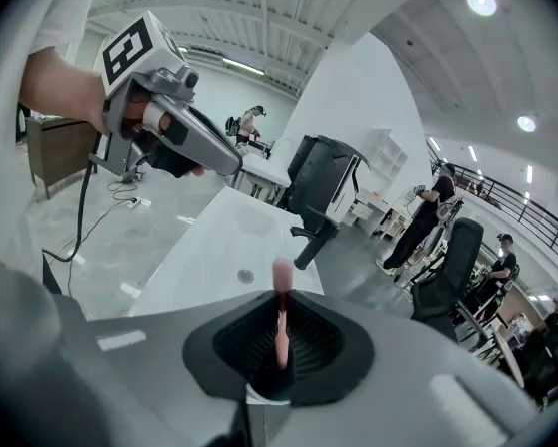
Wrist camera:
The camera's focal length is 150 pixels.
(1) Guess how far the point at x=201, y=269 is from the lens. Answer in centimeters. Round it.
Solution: 32
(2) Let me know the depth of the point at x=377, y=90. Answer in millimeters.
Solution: 1790
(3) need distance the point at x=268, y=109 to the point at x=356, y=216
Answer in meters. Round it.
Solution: 4.03
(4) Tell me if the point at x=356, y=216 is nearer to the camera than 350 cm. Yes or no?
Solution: yes
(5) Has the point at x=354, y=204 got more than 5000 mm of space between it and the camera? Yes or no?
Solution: no
